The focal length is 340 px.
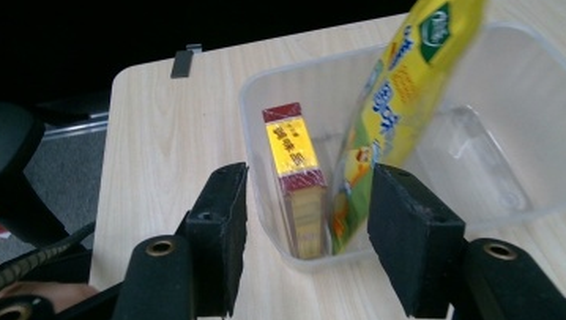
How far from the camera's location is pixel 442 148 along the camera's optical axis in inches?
12.87

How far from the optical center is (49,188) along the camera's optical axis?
1120 millimetres

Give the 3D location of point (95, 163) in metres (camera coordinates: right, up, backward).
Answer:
(-0.642, -0.011, -1.154)

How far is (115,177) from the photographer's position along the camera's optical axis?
0.340m

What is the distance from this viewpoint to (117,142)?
1.189ft

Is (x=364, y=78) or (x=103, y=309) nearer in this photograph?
(x=103, y=309)

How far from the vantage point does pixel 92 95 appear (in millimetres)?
1162

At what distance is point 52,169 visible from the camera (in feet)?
3.797

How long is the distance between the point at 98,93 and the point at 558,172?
125.6 cm

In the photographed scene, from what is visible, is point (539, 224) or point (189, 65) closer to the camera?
point (539, 224)

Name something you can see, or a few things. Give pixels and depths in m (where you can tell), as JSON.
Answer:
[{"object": "clear bin", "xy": [492, 212]}, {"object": "yellow box", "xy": [294, 160], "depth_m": 0.185}, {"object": "yellow pouch", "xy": [407, 76], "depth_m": 0.185}]

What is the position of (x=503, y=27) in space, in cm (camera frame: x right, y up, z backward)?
(17.6, 10.6, -27.7)

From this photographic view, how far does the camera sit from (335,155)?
332mm

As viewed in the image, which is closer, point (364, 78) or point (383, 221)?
point (383, 221)

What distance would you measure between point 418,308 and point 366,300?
0.662ft

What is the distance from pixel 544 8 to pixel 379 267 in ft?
1.265

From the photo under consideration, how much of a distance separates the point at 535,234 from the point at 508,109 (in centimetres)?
10.9

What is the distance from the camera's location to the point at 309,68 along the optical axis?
0.275 m
